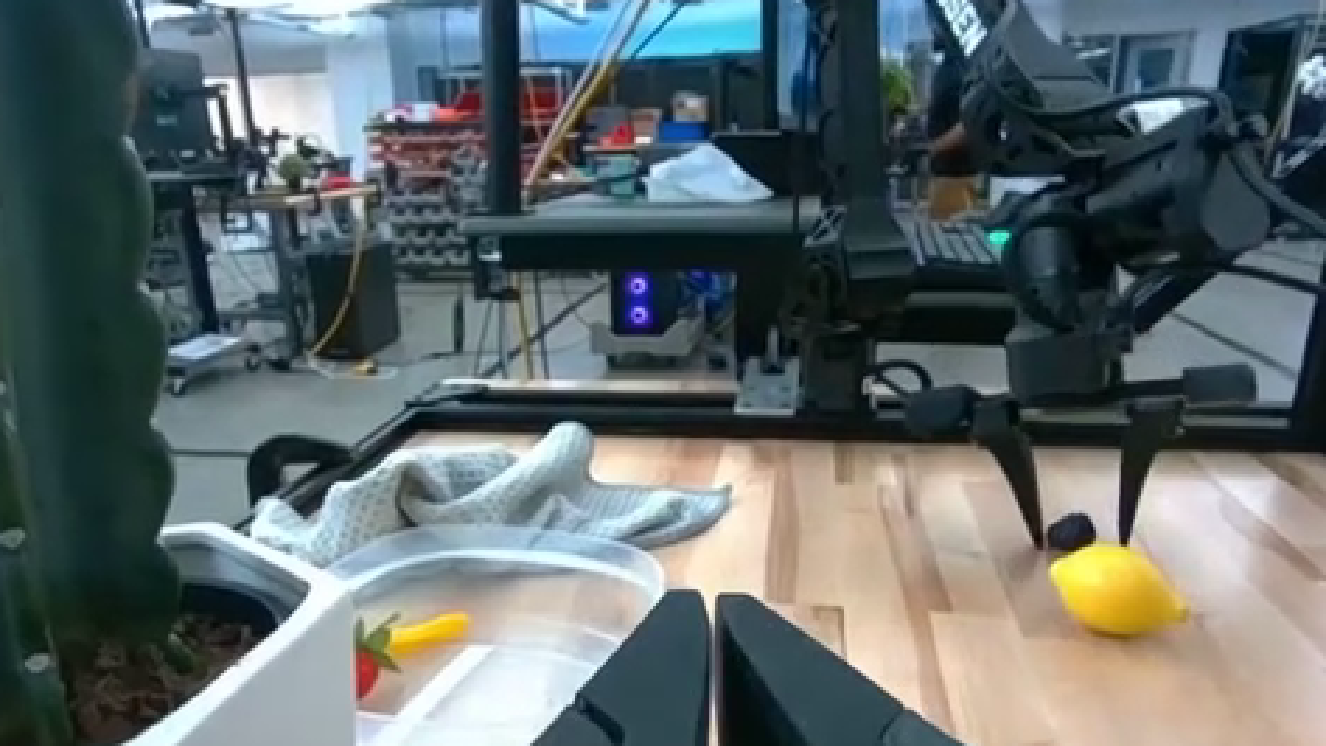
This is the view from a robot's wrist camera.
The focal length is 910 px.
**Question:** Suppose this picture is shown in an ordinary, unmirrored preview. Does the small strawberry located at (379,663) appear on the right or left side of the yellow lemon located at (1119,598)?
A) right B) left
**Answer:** B

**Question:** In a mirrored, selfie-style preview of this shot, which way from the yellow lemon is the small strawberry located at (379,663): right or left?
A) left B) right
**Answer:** B

